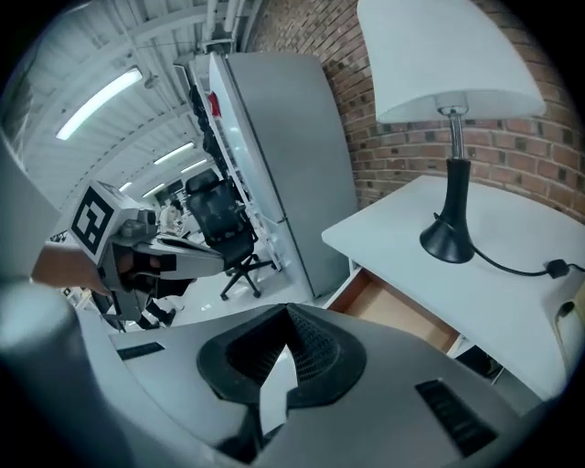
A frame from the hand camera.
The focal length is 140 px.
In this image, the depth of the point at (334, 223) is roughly 0.82 m.
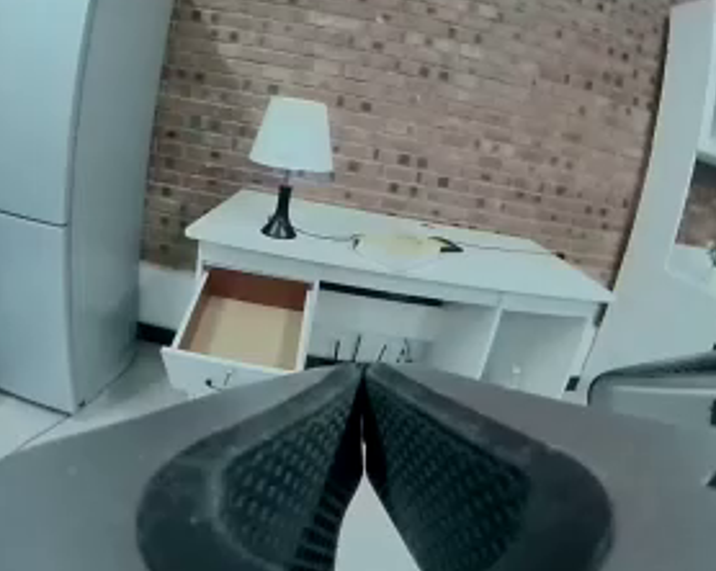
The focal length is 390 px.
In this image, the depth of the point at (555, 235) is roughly 1.67 m.
